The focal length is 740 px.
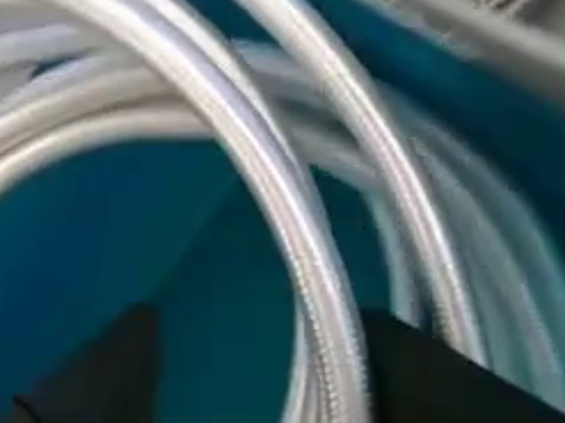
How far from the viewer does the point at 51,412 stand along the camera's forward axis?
6.9 cm

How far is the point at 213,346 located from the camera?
0.173 metres

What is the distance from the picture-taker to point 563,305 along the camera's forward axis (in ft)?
0.371

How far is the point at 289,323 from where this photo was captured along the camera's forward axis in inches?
6.69

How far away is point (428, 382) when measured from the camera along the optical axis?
0.083 meters

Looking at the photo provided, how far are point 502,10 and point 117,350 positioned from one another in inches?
4.41

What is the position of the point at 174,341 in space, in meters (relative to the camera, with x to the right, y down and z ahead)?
(-0.026, 0.031, 0.175)

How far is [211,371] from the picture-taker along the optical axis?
0.565 ft

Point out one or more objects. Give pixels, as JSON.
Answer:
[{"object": "glossy white coiled USB cable", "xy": [17, 62]}]

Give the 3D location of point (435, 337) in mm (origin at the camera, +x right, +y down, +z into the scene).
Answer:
(19, 16, 98)

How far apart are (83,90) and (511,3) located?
0.096 m

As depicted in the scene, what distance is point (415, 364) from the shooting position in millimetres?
88

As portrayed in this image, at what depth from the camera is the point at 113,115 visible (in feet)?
0.343
